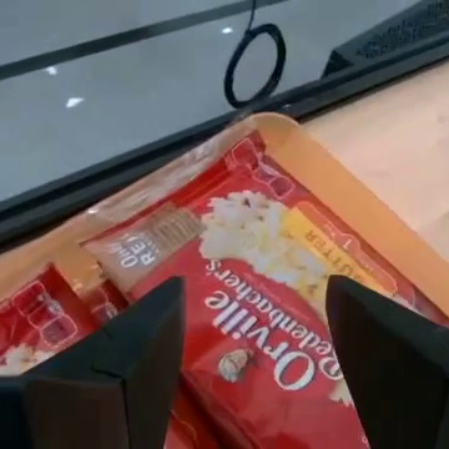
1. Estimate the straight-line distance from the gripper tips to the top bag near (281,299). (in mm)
72 millimetres
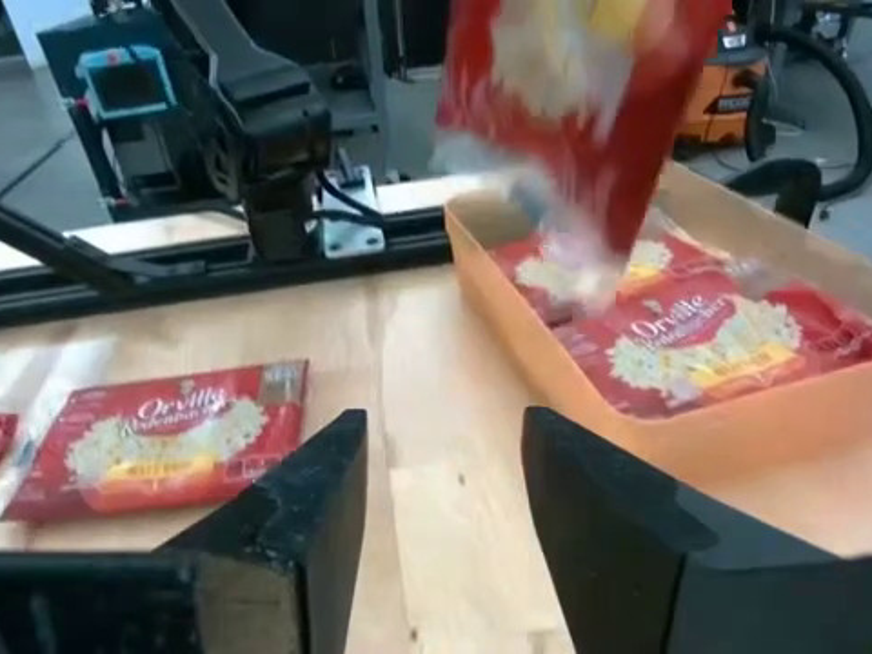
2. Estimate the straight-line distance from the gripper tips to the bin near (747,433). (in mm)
211 millimetres
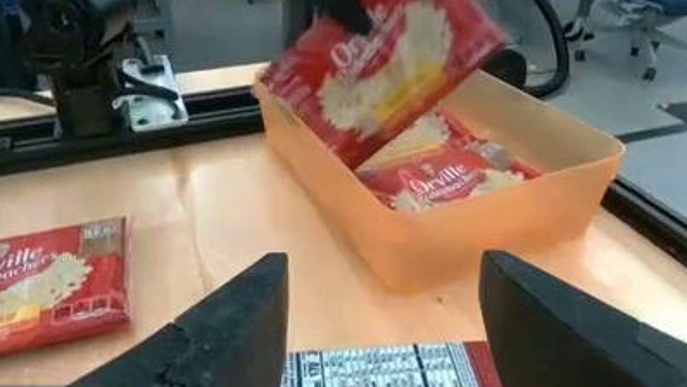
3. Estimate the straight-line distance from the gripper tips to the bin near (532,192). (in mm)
252 millimetres
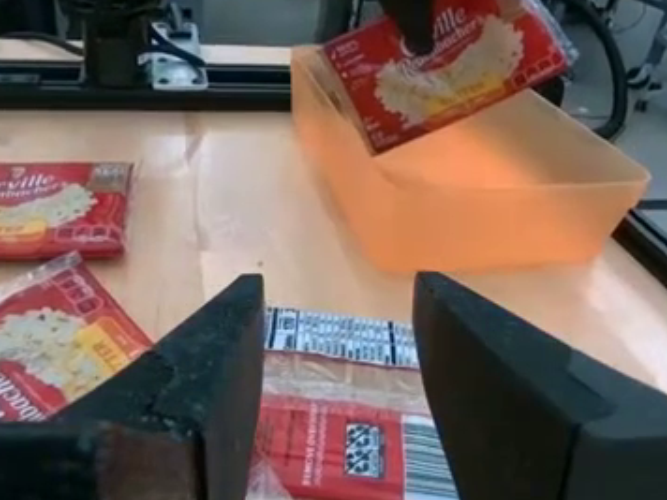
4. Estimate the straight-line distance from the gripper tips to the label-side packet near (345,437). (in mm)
183 millimetres
